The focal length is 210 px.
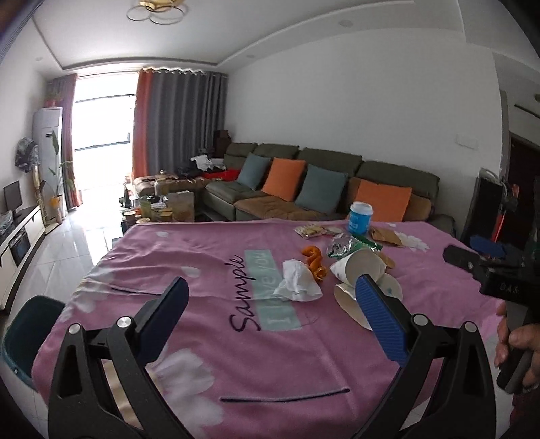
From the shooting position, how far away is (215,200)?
213.3 cm

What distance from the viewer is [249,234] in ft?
1.44

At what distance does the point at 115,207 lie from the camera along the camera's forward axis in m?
2.59

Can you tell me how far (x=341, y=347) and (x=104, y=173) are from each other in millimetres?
4166

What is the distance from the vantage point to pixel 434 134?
1.16m

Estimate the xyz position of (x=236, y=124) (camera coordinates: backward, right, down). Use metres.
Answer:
(-3.346, -0.619, -1.637)

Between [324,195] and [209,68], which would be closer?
[324,195]

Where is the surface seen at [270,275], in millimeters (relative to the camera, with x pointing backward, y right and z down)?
(-313, -1, 88)

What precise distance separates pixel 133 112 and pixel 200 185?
206.0 cm

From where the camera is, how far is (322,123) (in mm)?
2009

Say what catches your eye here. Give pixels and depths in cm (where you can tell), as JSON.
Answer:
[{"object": "green sofa", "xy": [329, 160], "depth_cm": 181.1}, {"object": "dark teal bin", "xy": [28, 326]}, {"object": "pink flowered cloth", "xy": [189, 256], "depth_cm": 33.1}, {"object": "cluttered coffee table", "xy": [162, 206], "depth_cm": 110.6}, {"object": "crumpled white tissue", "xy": [297, 280], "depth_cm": 26.2}, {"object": "upright blue cup", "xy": [360, 218], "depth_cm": 44.7}]

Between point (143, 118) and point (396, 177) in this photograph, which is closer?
point (396, 177)

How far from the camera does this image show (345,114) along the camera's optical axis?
1.78 meters

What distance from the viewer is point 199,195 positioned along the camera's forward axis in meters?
2.36

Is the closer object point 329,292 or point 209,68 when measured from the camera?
point 329,292

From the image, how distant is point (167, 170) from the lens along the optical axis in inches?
130.47

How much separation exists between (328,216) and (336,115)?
3.646 ft

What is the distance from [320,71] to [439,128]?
143.9 cm
